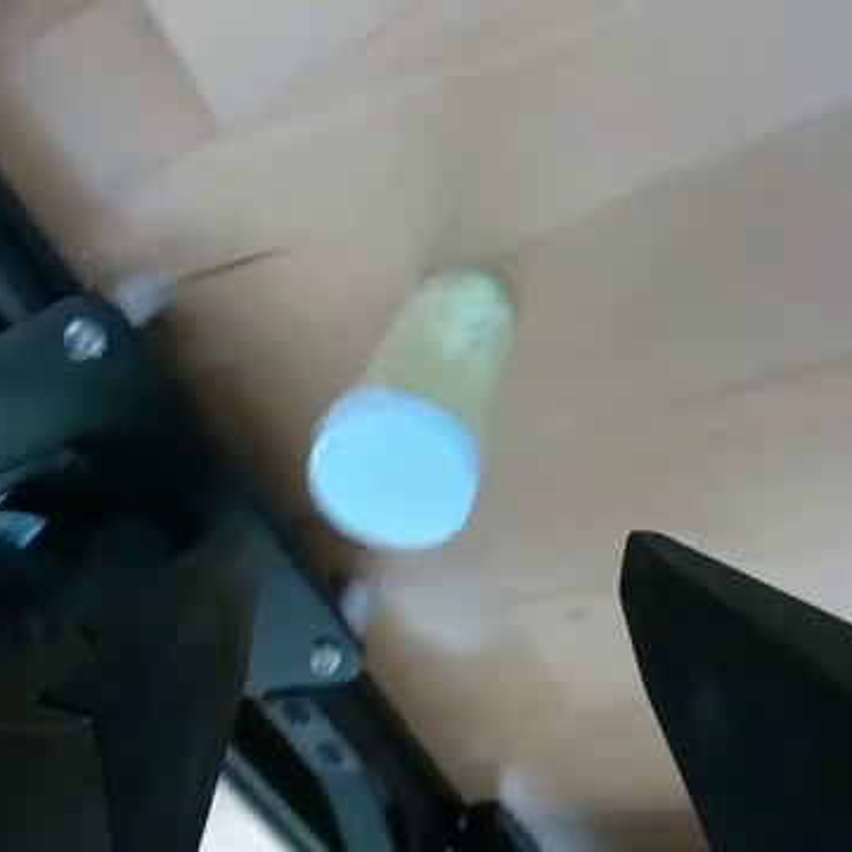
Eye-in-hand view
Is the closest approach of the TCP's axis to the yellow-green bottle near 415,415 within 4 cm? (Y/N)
Y
